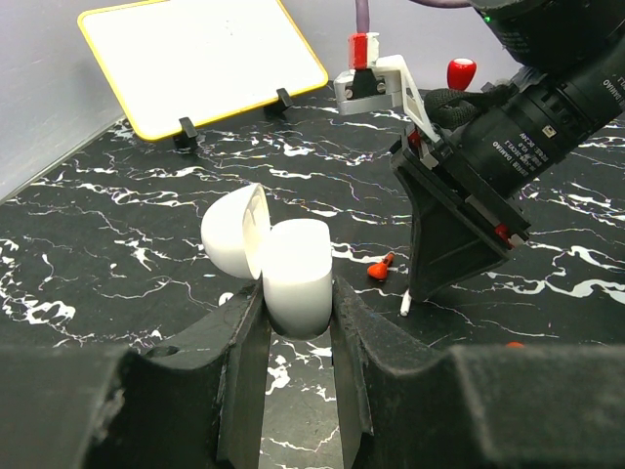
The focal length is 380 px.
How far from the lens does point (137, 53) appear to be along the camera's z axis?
506 mm

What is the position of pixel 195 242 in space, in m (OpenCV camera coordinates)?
(-0.107, 0.006, 0.374)

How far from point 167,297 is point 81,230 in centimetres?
14.8

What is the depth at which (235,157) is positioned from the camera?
48.5cm

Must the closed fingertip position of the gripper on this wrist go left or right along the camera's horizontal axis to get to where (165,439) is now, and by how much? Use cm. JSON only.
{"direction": "left", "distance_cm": 1.7}

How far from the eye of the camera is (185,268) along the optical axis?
0.349 m

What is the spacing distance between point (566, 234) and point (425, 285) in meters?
0.177

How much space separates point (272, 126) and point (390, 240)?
0.272 m

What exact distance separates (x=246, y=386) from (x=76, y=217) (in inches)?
15.62

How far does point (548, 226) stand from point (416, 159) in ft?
0.729

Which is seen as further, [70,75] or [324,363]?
[70,75]

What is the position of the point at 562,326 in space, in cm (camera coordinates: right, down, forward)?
(19.5, 6.8, 28.7)

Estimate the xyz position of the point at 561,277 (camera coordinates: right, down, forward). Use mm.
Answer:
(217, 35, 321)

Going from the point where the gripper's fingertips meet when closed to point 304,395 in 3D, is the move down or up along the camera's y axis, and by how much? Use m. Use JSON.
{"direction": "down", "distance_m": 0.088}

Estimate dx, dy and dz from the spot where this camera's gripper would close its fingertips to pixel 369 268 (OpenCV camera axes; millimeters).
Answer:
(57, 8, 179)

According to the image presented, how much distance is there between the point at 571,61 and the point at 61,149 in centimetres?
57.9

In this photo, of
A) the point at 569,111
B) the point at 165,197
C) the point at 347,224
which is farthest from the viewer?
the point at 165,197

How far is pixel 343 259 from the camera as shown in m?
0.348

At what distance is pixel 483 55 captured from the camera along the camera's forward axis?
590mm

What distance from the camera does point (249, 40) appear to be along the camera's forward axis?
56.8 centimetres

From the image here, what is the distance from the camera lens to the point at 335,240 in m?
0.366

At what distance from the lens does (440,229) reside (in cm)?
25.9

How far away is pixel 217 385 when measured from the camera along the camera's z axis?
7.0cm

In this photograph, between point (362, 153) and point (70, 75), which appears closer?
point (362, 153)

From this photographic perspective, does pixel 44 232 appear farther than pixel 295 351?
Yes

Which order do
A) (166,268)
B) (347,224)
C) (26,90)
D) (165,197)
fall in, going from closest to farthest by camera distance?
(166,268)
(347,224)
(165,197)
(26,90)

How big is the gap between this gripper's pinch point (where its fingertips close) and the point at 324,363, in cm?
14.5
